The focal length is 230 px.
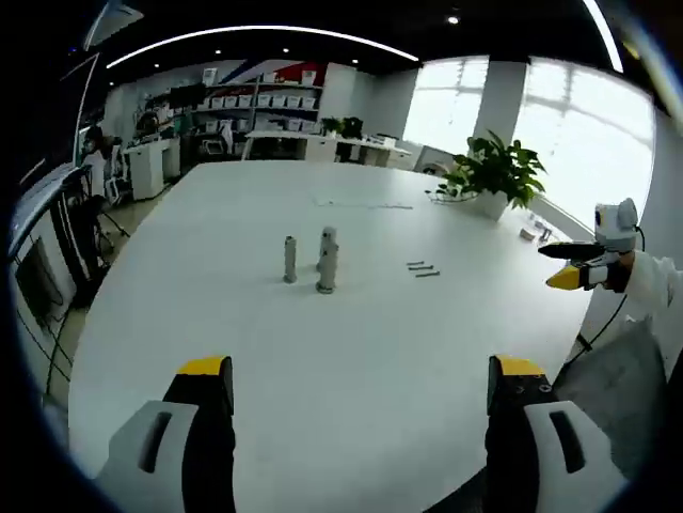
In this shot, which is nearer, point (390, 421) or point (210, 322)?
point (390, 421)

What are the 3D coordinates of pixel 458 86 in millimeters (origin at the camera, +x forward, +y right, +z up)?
(2865, 1857, 3177)

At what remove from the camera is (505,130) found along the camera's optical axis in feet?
7.163

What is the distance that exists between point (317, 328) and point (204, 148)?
13.940 feet

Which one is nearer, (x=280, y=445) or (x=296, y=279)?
(x=280, y=445)

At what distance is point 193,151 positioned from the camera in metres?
2.766

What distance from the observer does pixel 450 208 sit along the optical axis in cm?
105.6

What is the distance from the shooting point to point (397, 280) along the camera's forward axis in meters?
0.480

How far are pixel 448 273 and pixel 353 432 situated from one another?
506mm

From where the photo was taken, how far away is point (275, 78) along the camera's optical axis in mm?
3582

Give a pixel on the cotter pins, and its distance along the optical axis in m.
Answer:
[423,267], 0.579 m

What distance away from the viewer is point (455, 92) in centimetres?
299.5

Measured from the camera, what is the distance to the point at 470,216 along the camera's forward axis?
102.8cm

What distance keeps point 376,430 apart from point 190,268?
38.3 cm

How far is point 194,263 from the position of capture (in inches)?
13.56

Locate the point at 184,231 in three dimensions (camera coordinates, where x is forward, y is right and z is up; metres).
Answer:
(0.435, -0.424, 0.073)

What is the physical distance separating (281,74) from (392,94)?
2.682 m

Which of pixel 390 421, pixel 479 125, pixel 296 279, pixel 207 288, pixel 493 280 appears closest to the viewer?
pixel 390 421
